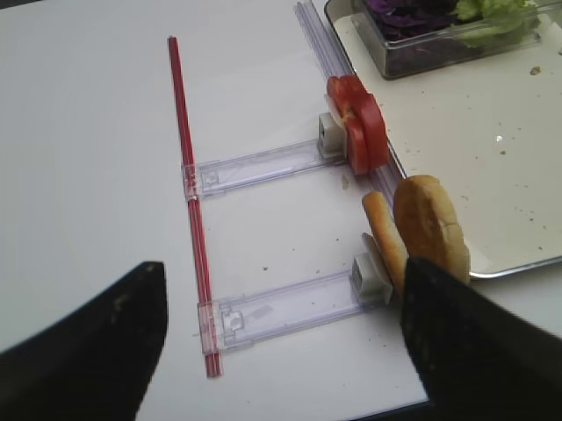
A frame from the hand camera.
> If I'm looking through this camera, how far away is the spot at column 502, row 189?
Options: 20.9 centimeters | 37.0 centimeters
37.0 centimeters
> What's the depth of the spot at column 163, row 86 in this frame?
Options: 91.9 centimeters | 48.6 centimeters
48.6 centimeters
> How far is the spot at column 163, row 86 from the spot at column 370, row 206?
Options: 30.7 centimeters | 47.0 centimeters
30.7 centimeters
